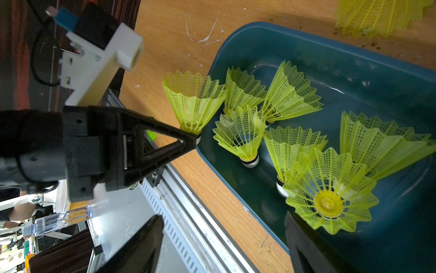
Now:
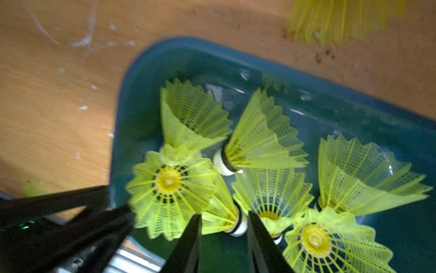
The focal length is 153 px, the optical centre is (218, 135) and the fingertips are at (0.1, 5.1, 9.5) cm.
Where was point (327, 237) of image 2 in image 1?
[340, 202]
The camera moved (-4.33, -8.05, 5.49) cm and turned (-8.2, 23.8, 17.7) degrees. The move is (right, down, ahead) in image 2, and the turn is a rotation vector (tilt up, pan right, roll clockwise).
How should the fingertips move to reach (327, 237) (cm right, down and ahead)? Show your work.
Match in image 1: (340, 202)
Lens distortion: small
With the camera's turn undone = (340, 202) rotated by (8.2, -23.8, -17.7) degrees = (264, 145)
Shift in y = 145 - 237 = -92 px
Pixels from centre = 145 - 135 = 10 px
Depth = (focal length × move down - pixels from centre × move ahead) / shift = (153 × (-8.05) - 10 × 5.49) / (-92) = (-1231.65 - 54.9) / (-92) = -1286.55 / (-92) = 14.0 cm
Right of the camera ≈ 10.0 cm
Down from the camera ≈ 8.7 cm
Offset = (right, down, depth) - fingertips = (10.0, 8.7, 14.0) - (0.1, 5.1, 9.5) = (9.9, 3.6, 4.5) cm
Would the fingertips close on that exact spot? no
